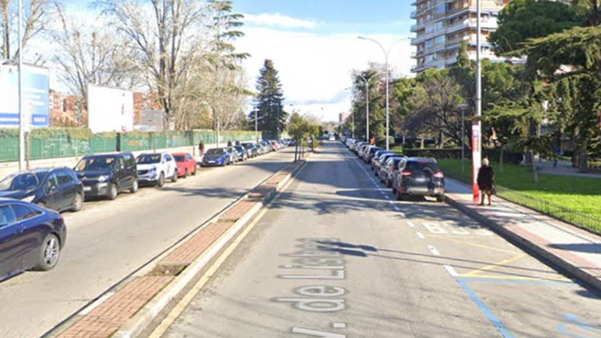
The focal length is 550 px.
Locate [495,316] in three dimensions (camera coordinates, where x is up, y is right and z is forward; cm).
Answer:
(-187, 248, 694)

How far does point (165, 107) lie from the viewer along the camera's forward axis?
4896 cm

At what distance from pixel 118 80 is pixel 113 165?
40.9m

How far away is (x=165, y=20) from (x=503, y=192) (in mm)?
33886

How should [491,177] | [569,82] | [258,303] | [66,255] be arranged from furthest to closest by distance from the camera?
[491,177] > [569,82] > [66,255] > [258,303]

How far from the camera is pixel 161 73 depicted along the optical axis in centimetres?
4732

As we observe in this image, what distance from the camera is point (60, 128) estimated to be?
32.0 meters

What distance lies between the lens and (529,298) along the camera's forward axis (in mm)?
7811

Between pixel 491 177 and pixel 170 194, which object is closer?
pixel 491 177

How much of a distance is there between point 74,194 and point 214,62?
33.7 m

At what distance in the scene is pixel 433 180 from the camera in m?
20.4

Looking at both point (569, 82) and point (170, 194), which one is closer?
point (569, 82)

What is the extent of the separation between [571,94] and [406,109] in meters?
48.5

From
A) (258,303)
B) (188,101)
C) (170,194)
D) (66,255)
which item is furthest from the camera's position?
(188,101)

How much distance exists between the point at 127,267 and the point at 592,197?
17535 mm

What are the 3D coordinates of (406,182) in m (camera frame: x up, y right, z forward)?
(-0.51, 3.92, 20.37)

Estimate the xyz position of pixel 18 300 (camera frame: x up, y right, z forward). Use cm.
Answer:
(-179, -382, 783)

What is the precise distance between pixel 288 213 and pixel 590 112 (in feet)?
29.9

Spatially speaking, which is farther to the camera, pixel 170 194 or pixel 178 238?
pixel 170 194

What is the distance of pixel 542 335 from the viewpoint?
6258 mm

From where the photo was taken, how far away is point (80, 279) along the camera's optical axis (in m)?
9.05

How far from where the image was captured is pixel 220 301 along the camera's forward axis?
7669 millimetres

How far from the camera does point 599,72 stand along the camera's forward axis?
14.7 metres
